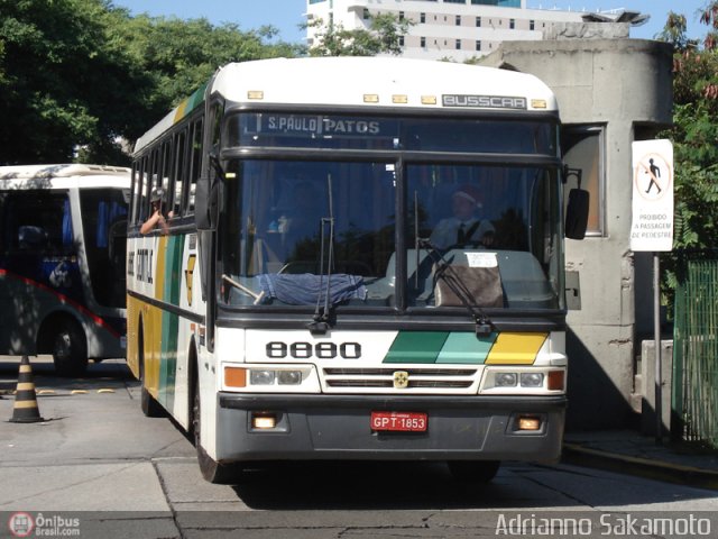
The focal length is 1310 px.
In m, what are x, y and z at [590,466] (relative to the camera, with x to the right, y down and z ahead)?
(2.15, 1.83, 12.15)

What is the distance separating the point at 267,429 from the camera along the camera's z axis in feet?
29.4

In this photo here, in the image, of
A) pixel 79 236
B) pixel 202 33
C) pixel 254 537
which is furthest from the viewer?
pixel 202 33

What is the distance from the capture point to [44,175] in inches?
864

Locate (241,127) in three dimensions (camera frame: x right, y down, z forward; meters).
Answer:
(-0.83, -1.00, 9.25)

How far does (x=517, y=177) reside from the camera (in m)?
9.48

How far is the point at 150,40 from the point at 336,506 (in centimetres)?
4151

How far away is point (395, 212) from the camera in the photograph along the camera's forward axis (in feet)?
30.3

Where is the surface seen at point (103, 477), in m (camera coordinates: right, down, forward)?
(-2.11, 1.72, 10.82)

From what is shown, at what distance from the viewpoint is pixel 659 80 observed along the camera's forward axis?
14281 mm

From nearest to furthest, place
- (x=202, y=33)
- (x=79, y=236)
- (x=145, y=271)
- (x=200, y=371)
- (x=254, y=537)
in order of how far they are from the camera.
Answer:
1. (x=254, y=537)
2. (x=200, y=371)
3. (x=145, y=271)
4. (x=79, y=236)
5. (x=202, y=33)

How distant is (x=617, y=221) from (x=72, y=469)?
6.40 meters

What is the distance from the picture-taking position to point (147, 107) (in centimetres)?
3600

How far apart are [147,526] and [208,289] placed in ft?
5.94

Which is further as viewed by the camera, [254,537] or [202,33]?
[202,33]

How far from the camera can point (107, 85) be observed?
114ft

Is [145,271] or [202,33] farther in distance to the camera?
[202,33]

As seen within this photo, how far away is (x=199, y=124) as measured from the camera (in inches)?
430

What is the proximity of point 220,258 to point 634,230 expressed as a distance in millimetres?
5059

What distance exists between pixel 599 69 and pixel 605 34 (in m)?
0.52

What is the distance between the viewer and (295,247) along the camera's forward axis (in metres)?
9.10

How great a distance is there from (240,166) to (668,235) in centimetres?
498

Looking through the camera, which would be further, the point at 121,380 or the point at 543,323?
the point at 121,380
